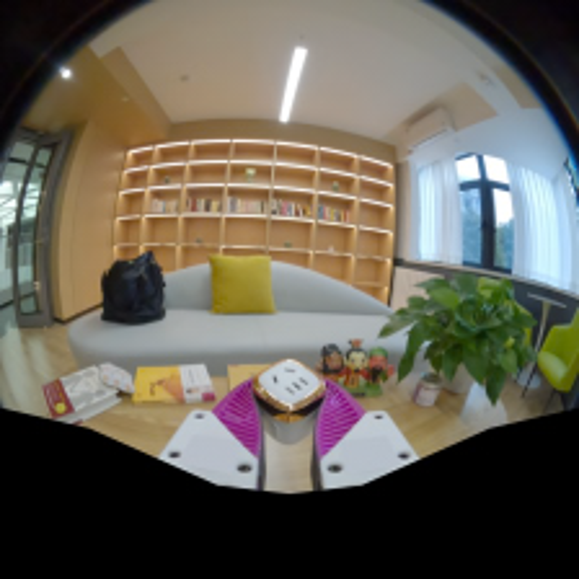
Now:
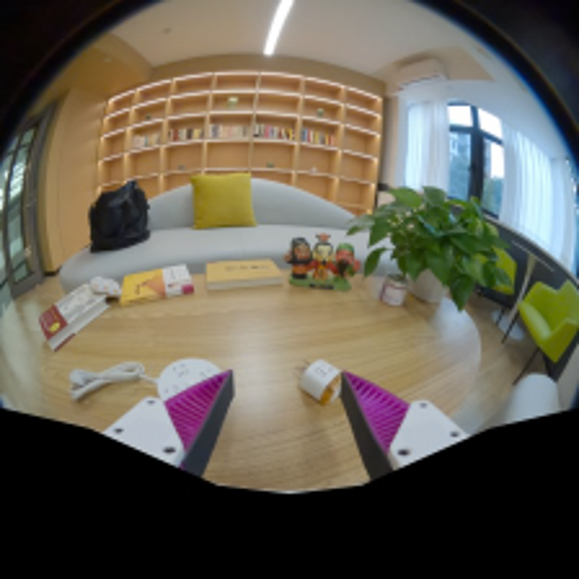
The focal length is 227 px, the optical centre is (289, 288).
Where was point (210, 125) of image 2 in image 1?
[228, 198]
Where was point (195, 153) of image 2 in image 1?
[213, 227]
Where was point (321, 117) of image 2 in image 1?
[337, 192]
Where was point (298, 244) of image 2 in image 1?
[330, 352]
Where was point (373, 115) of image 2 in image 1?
[386, 184]
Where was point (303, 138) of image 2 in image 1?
[319, 215]
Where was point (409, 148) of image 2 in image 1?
[422, 216]
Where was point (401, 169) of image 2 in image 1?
[416, 240]
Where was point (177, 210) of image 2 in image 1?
[194, 290]
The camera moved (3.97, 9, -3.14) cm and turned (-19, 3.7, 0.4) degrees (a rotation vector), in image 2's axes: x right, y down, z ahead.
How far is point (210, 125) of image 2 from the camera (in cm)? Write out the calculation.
Same point in image 1: (228, 198)
Lens distortion: too large to triangulate
Depth ≈ 209.1 cm
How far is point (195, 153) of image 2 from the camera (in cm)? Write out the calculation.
Same point in image 1: (213, 227)
Lens distortion: too large to triangulate
Depth ≈ 228.2 cm
